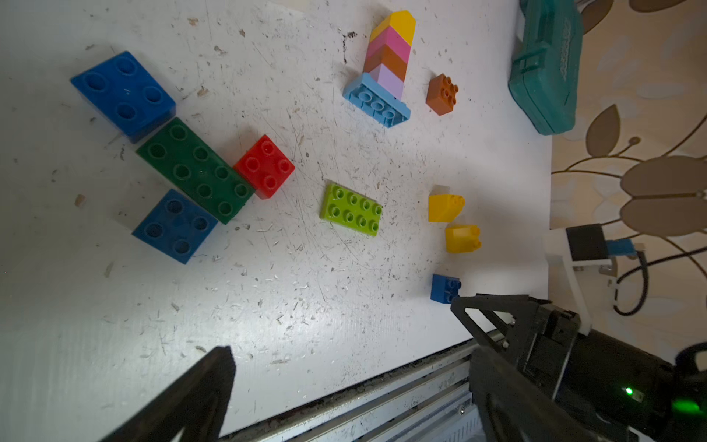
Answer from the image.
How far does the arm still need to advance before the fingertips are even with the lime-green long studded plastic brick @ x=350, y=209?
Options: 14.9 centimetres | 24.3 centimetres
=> 14.9 centimetres
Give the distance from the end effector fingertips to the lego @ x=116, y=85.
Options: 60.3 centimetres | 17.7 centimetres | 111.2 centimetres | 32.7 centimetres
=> 17.7 centimetres
